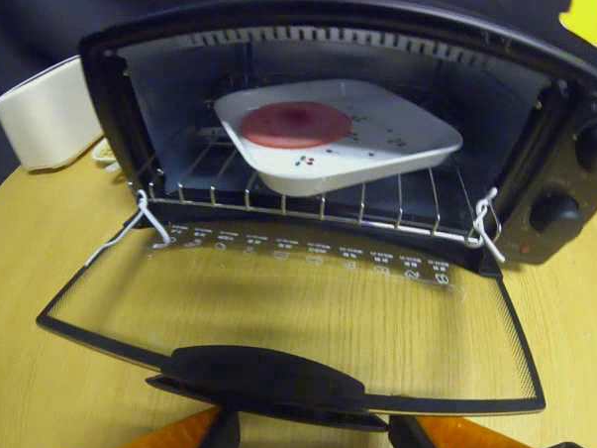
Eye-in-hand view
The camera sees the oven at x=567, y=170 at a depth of 14.0 centimetres.
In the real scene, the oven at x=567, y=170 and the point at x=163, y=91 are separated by 26.5 centimetres, point to point.
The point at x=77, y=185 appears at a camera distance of 30.2 centimetres.
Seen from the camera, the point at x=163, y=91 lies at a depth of 19.9 centimetres.
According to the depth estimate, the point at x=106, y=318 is 18.2 centimetres from the camera.
